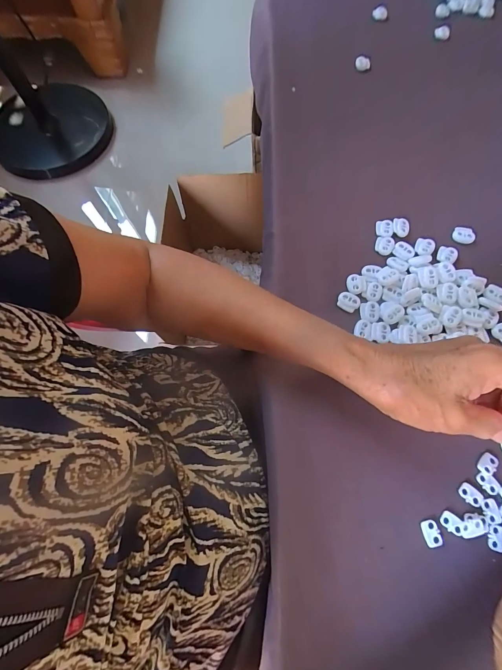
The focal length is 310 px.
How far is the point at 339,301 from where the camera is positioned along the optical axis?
31.4 centimetres

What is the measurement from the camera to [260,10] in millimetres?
562

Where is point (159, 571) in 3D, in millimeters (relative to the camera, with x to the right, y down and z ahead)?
(-59, 153, 198)

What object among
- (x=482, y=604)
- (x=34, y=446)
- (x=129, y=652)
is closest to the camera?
(x=34, y=446)

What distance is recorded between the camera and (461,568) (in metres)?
0.237

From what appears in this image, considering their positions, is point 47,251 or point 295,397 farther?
point 295,397

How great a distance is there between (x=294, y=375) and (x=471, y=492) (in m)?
0.175

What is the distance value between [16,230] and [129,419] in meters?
0.129

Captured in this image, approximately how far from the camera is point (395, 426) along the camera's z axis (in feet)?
0.883

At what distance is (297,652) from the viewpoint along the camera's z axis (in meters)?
0.232

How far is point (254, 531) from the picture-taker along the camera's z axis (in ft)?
0.866

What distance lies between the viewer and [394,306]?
301 mm

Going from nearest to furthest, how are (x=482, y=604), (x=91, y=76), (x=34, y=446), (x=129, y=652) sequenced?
(x=34, y=446) < (x=129, y=652) < (x=482, y=604) < (x=91, y=76)

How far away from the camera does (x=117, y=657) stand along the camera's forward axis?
0.580ft

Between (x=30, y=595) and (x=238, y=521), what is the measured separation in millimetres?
152

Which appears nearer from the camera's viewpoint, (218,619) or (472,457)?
(218,619)

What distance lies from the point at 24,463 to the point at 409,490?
0.906ft

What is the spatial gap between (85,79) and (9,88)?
27.6cm

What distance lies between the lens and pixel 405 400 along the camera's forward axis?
20.5 cm

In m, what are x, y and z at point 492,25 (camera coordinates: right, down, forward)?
(0.370, -0.473, 0.468)

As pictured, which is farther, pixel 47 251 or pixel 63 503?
pixel 47 251

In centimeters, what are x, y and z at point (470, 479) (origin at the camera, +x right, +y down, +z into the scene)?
(18.7, 12.3, 26.0)

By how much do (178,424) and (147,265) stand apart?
13.9 centimetres
